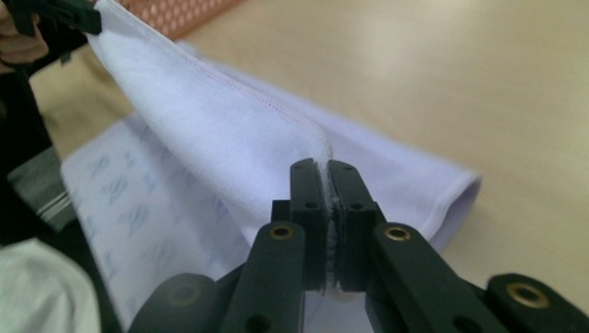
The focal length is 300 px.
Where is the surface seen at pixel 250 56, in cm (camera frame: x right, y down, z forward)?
(-5.7, -14.5, 39.8)

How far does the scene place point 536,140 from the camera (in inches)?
8.81

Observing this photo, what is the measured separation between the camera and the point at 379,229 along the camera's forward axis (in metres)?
0.07

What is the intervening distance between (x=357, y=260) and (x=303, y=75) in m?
0.29

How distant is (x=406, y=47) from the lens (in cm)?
33.0

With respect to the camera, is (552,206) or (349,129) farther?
(349,129)

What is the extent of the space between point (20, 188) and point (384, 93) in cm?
189.3

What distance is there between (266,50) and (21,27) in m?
0.25

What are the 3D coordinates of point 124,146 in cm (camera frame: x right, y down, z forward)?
(-18.9, -2.2, 33.5)

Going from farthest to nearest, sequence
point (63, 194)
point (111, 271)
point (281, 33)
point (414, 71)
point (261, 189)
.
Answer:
point (63, 194) → point (281, 33) → point (414, 71) → point (111, 271) → point (261, 189)

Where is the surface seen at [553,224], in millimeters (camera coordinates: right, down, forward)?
(161, 36, 186)

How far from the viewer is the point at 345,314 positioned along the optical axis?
0.18 meters

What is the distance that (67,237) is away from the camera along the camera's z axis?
38.5 centimetres

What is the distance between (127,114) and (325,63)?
256 millimetres

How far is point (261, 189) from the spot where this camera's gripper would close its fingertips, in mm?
21

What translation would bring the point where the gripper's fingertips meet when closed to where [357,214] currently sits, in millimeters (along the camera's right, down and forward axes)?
(7, 6, -36)

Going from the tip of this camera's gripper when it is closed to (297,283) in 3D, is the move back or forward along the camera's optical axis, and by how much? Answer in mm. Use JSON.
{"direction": "back", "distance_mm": 58}

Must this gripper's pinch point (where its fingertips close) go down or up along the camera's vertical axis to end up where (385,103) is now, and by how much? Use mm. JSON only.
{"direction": "up", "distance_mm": 66}

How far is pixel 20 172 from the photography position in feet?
5.14

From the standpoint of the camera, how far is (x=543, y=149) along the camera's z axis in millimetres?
218

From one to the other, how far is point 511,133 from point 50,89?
2.081 feet

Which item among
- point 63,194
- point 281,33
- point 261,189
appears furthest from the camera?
point 63,194

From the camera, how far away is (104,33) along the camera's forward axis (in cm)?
28.3

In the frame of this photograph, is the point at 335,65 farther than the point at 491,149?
Yes

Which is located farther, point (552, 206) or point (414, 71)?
point (414, 71)

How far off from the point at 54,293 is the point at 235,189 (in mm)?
293

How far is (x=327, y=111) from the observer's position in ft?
0.98
